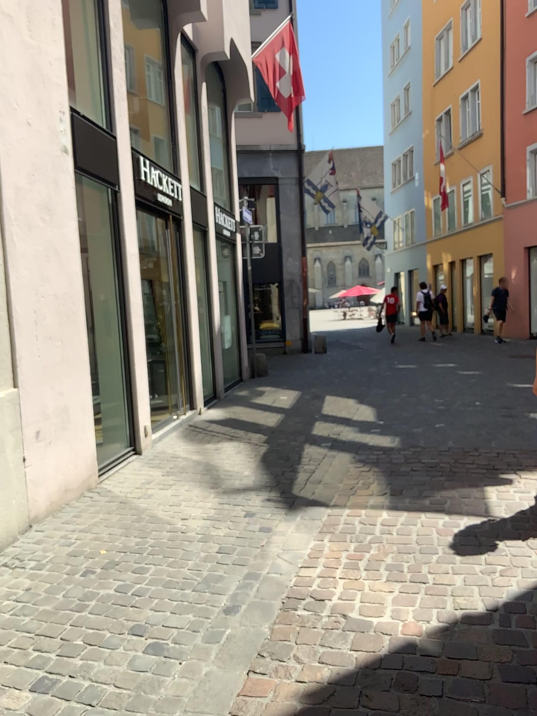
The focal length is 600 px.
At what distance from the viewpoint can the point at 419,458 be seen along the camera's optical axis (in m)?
4.67

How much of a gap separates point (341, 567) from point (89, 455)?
228 centimetres

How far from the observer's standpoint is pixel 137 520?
3789mm

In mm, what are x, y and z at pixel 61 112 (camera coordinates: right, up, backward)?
(-1449, 1700, -4195)

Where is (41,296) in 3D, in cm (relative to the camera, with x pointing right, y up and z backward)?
(-145, 38, -384)

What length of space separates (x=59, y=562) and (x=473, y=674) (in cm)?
213

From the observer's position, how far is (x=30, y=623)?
2.58 metres

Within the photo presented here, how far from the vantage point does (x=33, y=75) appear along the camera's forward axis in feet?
12.4

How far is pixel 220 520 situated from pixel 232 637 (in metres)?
1.31

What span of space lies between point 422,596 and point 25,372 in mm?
2548

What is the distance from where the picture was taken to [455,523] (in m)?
3.43

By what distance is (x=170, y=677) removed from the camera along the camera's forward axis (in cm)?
221

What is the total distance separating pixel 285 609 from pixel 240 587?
12.6 inches

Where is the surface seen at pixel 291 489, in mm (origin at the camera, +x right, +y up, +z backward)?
(150, -940, -4238)

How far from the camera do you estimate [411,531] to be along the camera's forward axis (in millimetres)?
3363

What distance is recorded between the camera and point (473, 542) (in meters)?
3.13

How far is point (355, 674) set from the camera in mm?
2141

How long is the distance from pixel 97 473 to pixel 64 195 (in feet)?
7.01
